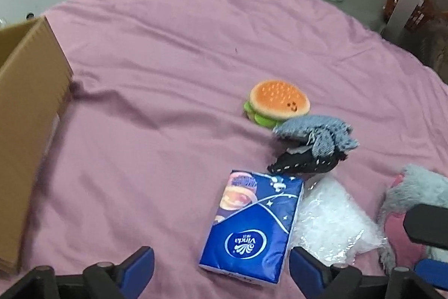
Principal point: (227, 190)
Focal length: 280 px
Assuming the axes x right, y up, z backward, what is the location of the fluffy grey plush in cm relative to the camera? [14.6, -0.6, -16.5]
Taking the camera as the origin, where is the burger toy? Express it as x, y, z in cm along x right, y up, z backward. [4.9, 7.4, -23.3]
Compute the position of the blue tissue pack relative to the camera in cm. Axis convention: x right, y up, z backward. [1.7, -2.5, -16.9]
